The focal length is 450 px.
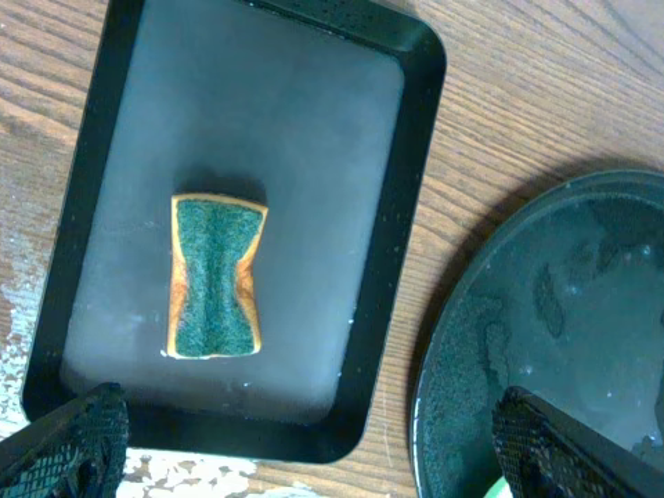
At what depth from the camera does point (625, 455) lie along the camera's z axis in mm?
67

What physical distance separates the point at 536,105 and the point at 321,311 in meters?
0.225

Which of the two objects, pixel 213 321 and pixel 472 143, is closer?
pixel 213 321

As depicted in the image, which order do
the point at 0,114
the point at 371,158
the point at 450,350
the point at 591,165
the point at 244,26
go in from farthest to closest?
the point at 591,165
the point at 450,350
the point at 371,158
the point at 244,26
the point at 0,114

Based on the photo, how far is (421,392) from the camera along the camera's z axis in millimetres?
319

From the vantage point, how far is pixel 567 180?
1.171ft

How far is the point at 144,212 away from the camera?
263mm

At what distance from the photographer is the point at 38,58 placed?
0.241 m

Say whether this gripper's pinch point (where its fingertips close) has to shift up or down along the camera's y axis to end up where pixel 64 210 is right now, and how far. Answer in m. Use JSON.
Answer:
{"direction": "up", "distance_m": 0.053}

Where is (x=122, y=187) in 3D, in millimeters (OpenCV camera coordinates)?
(-123, -36, 258)

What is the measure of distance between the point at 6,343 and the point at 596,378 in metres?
0.425

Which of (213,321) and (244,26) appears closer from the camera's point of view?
(213,321)

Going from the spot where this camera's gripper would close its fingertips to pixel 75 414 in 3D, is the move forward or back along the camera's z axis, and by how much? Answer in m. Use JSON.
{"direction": "back", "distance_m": 0.021}

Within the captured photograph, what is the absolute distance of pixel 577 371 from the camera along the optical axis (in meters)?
0.368

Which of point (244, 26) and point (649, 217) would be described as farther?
point (649, 217)

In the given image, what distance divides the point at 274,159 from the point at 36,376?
180mm

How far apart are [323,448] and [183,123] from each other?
21.8 cm

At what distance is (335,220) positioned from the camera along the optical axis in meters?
0.300

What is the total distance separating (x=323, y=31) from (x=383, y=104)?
61 mm

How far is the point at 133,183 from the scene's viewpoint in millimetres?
260

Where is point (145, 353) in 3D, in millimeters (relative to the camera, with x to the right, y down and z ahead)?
(-113, 64, 268)

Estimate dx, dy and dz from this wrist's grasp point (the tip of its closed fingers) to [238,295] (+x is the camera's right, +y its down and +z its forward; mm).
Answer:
(-49, -7, 161)

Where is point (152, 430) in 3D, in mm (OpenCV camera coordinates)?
(-102, 104, 251)

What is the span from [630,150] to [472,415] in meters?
0.252

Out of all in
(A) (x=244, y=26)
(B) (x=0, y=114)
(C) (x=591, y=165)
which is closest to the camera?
(B) (x=0, y=114)

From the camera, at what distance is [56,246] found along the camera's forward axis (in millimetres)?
216

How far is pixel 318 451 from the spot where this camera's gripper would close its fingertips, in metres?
0.204
